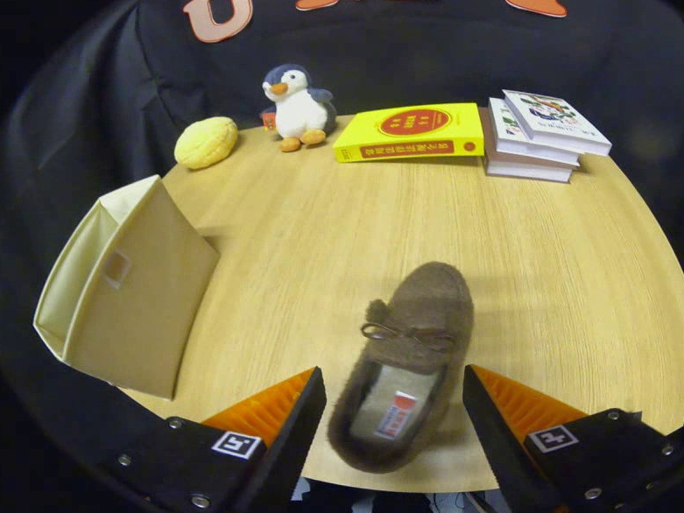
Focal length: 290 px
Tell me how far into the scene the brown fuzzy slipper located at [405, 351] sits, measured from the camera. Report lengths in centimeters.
19.1cm

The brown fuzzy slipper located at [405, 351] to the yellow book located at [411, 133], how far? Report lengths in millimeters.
405mm

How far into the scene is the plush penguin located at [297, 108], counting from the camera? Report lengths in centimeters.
52.8cm

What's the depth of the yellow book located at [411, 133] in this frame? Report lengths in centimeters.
43.4cm

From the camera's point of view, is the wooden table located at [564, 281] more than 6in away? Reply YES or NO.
YES

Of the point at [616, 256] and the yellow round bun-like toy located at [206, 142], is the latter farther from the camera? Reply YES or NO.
YES

